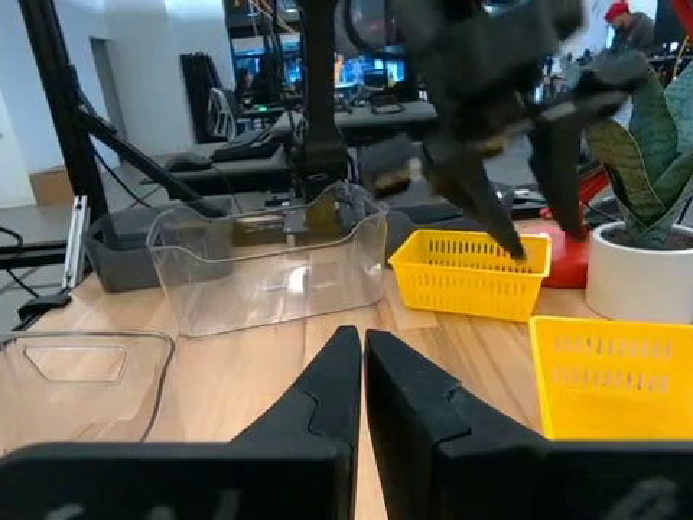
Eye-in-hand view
Between the white plant pot at 650,275 and the spot at 324,377, the one that comes first in depth is the spot at 324,377.
In the comparison between the spot at 384,159 and the spot at 445,263, the closer to the camera is the spot at 384,159.
Between the spot at 191,116 and the white plant pot at 650,275, the distance is 15.1 feet.
The spot at 143,75 lies at roughly 14.2 feet from the camera.
The camera is separated from the spot at 191,116 by 14.6 feet.
The scene depth at the spot at 163,130 is 14.8 feet.
The camera is separated from the spot at 52,161 by 13.8 feet.
